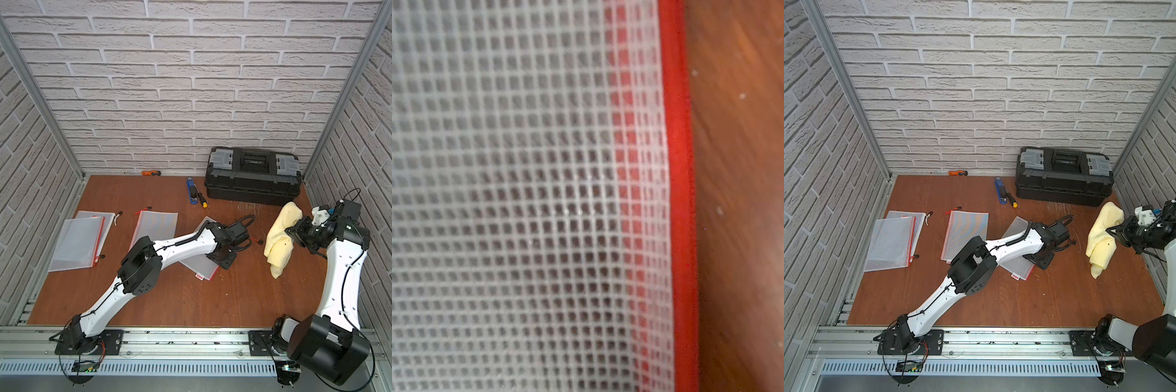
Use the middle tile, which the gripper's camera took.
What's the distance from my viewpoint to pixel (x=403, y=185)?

~93mm

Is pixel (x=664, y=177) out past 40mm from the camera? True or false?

True

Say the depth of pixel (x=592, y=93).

~79mm

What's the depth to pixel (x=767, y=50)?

~70mm

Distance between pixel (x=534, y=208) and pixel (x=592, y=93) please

~26mm

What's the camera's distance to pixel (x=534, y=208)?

~87mm

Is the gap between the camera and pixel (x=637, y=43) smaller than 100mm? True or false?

True

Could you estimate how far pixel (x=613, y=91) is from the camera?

~78mm

